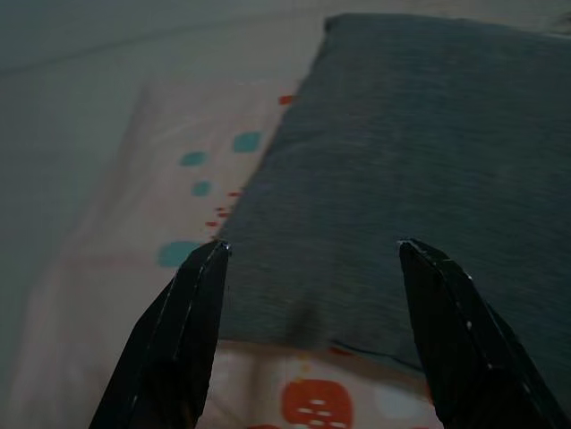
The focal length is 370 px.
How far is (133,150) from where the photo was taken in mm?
379

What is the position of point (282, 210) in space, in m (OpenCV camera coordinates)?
(-0.002, -0.003, 0.211)

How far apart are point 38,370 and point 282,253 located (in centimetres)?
23.2

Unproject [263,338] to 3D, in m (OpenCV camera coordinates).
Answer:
(-0.012, 0.069, 0.203)

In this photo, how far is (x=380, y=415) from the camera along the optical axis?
244 mm

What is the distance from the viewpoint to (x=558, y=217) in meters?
0.186

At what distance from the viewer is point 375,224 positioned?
0.194 metres

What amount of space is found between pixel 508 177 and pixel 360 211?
0.081 m

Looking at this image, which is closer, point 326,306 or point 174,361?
point 174,361

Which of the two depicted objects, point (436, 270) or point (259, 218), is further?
point (259, 218)

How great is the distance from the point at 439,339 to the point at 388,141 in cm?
14.8

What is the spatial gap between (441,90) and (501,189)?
2.82 inches

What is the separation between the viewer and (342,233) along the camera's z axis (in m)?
0.196

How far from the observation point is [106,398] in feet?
0.208

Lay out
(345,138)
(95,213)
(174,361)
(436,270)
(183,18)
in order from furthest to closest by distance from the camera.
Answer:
(183,18) > (95,213) > (345,138) > (436,270) > (174,361)

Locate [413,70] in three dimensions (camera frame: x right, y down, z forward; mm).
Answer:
(83, -93, 233)

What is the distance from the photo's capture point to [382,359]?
0.199 meters

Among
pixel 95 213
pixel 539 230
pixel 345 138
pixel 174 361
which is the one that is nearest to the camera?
pixel 174 361

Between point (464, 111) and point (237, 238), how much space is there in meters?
0.151

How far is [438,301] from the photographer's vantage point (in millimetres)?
87

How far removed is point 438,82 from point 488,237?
0.101 m

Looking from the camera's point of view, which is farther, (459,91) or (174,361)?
(459,91)

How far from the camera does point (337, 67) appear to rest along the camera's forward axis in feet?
0.850
